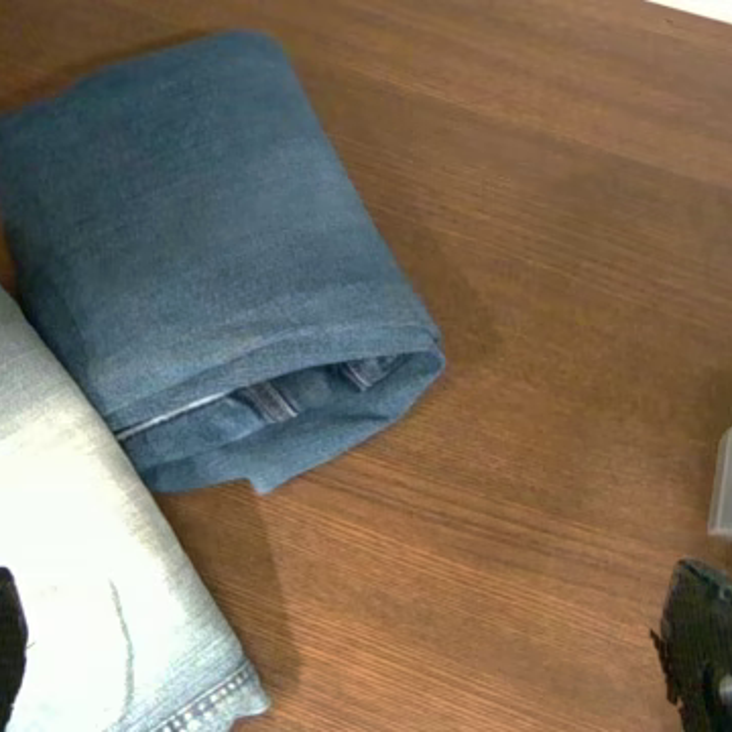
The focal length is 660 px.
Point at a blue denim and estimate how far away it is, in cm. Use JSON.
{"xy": [222, 306], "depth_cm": 31.6}
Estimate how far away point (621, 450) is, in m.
0.36
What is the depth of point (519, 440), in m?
0.36
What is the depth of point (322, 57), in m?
0.46
